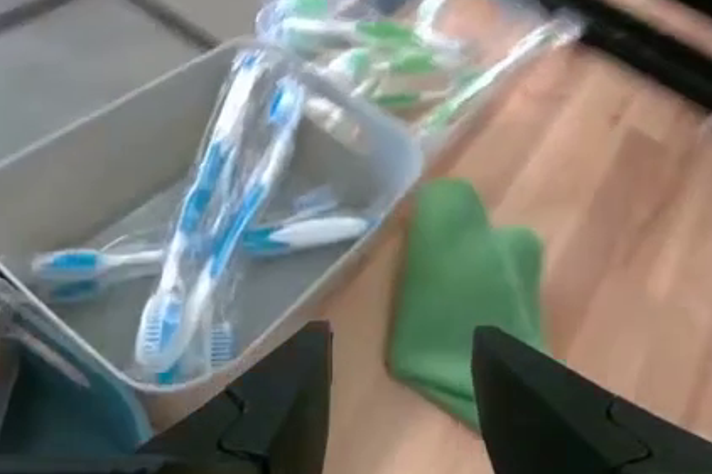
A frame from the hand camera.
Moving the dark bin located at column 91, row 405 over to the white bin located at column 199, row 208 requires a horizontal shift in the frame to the right.
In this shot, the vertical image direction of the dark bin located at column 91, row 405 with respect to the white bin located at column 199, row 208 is down.
